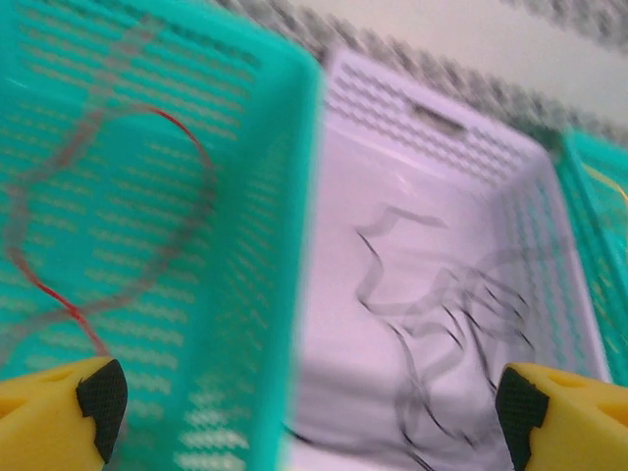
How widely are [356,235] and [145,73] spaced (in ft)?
0.72

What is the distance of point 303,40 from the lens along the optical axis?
0.35 m

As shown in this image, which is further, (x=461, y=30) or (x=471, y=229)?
(x=471, y=229)

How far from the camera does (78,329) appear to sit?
237 millimetres

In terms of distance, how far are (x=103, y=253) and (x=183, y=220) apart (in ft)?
0.20

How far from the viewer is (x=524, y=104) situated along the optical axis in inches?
16.73

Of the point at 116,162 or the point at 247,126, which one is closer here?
the point at 116,162

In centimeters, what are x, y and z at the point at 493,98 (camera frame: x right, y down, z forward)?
(20.2, -15.2, 41.6)

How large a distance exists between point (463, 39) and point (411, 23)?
5.6 cm

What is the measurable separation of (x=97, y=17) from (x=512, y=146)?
393 mm

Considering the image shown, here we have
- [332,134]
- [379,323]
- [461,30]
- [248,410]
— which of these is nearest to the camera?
[248,410]

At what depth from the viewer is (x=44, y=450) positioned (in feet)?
0.22

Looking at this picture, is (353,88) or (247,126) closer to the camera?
(247,126)

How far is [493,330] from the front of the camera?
360mm

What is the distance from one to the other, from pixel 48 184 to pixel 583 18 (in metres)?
0.47

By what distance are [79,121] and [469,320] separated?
1.231ft

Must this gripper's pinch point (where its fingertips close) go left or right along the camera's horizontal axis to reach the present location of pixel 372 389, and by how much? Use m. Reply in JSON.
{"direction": "right", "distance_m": 0.048}

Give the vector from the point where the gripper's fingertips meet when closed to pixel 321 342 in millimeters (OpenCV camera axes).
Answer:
(10, 44, 198)

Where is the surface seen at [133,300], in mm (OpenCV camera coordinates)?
(-116, 41, 257)

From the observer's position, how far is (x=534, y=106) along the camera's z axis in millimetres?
428

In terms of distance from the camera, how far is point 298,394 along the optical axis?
267mm

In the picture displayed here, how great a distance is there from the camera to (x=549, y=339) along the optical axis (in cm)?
32.5

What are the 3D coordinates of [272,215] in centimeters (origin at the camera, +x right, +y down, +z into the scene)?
(-2.1, -1.4, 22.9)

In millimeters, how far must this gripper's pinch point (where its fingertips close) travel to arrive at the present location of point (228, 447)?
99

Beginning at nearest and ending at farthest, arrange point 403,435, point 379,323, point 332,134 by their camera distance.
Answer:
point 403,435
point 379,323
point 332,134

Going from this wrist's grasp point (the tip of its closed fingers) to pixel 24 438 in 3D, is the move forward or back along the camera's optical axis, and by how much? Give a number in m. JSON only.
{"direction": "back", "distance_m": 0.030}

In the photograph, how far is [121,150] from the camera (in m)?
0.31
